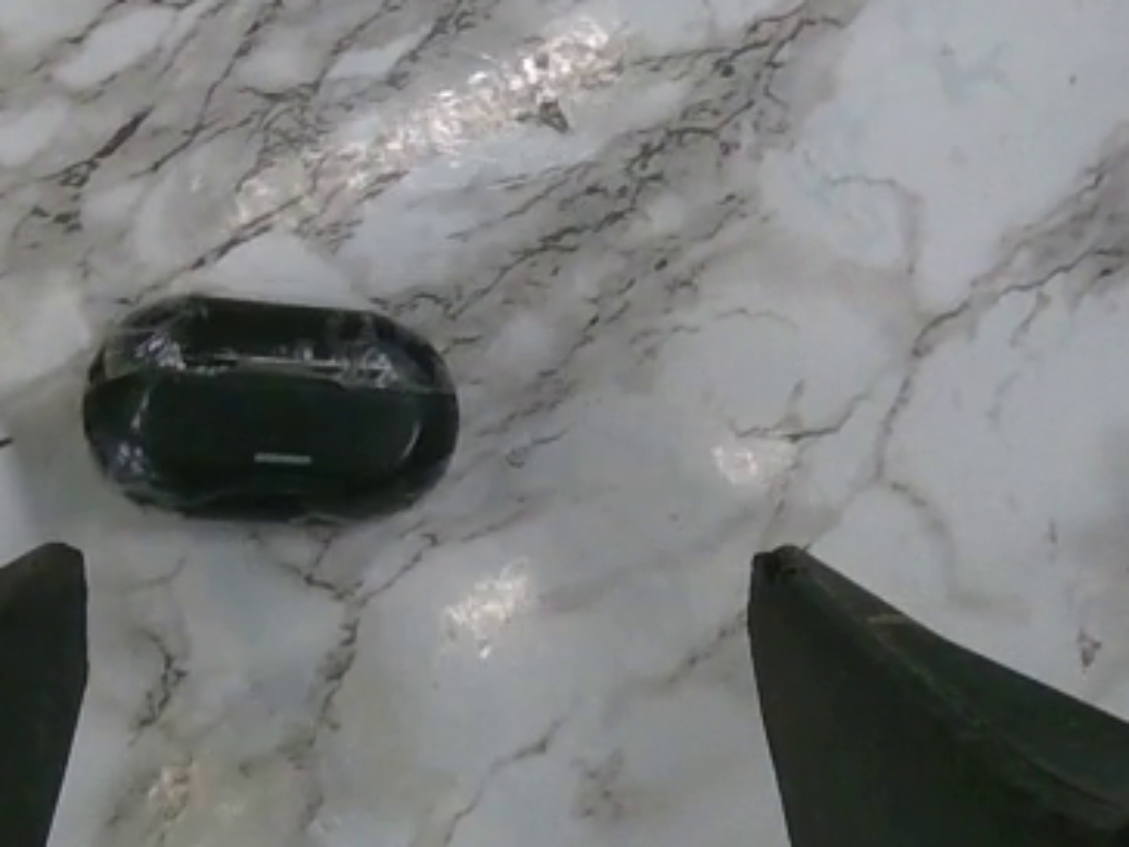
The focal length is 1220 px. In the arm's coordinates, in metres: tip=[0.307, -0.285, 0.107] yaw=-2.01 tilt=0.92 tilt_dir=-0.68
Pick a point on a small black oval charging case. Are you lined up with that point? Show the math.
Small black oval charging case: at (237, 407)
Going straight down, the gripper lands at: (313, 530)
Offset right in the picture ≈ -0.014 m
Offset up in the picture ≈ 0.022 m
Picture right, in the arm's axes = (cos(yaw), sin(yaw)) = (cos(-2.01), sin(-2.01)) = (-0.425, -0.905)
Picture up, in the arm's axes = (-sin(yaw), cos(yaw)) = (0.905, -0.425)
Move = offset right × picture right + offset up × picture up = -0.014 × (-0.425, -0.905) + 0.022 × (0.905, -0.425) = (0.026, 0.003) m
Goal = tip + move = (0.307, -0.285) + (0.026, 0.003) = (0.333, -0.282) m
Length of the move = √(0.026² + 0.003²) = 0.026 m
Lined up (within 0.02 m)? 0.026 ≥ 0.02, so no
